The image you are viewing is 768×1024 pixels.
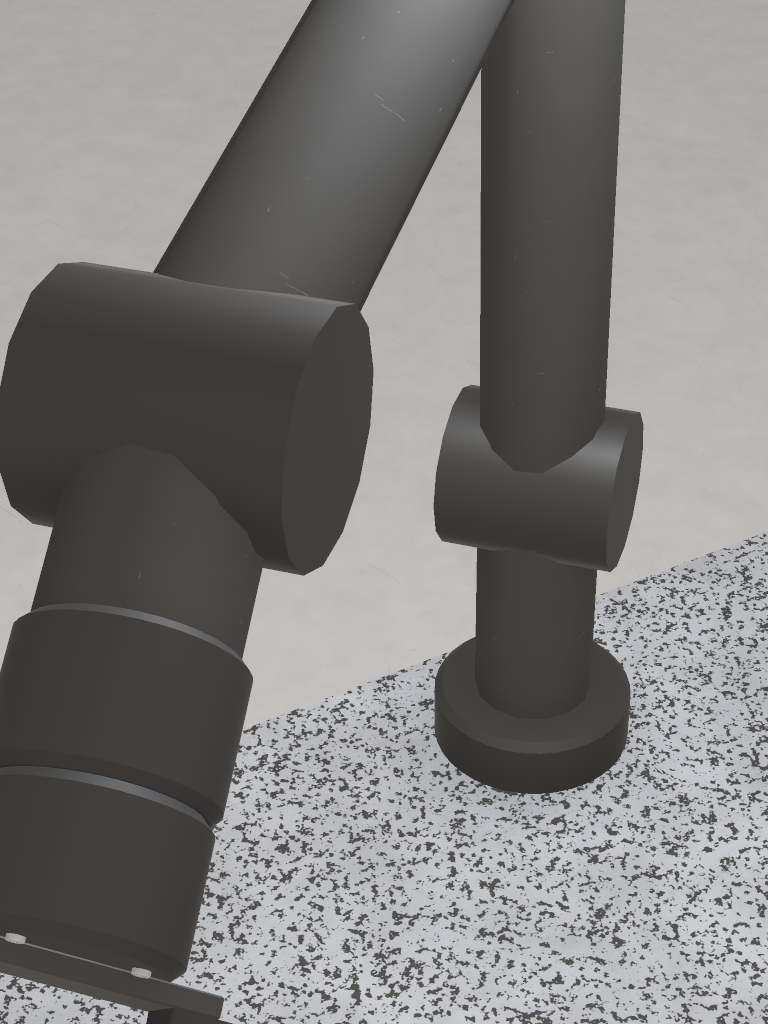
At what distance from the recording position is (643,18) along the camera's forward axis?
12.960 ft

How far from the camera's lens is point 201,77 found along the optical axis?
375.6cm

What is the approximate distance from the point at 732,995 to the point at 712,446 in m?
1.875

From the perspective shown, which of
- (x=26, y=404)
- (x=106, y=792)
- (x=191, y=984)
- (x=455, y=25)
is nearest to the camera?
(x=106, y=792)

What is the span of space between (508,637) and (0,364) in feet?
6.748

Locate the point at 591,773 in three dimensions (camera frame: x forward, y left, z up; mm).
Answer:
(1045, -105, -132)

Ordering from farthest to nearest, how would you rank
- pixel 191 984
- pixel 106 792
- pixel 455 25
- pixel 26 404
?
pixel 191 984 > pixel 455 25 > pixel 26 404 > pixel 106 792

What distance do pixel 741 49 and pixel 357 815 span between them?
3.041 m

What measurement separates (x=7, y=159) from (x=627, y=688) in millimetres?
2640

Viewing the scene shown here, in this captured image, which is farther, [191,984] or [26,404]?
[191,984]

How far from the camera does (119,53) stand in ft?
12.628

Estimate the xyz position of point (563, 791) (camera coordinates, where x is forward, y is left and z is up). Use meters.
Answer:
(1.048, -0.091, -0.141)

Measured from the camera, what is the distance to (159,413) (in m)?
0.549

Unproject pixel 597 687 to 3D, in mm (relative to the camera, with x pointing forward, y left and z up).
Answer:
(1059, -109, -90)

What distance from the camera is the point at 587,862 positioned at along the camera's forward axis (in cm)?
100.7

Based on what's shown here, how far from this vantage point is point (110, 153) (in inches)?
138.14

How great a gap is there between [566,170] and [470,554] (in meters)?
1.734

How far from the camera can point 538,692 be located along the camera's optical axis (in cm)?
103.0

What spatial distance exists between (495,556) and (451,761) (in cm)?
12.7

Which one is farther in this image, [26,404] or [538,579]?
[538,579]

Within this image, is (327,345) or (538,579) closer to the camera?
(327,345)

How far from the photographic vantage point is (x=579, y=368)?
92.0 centimetres

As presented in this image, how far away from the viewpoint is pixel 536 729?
1.034 meters
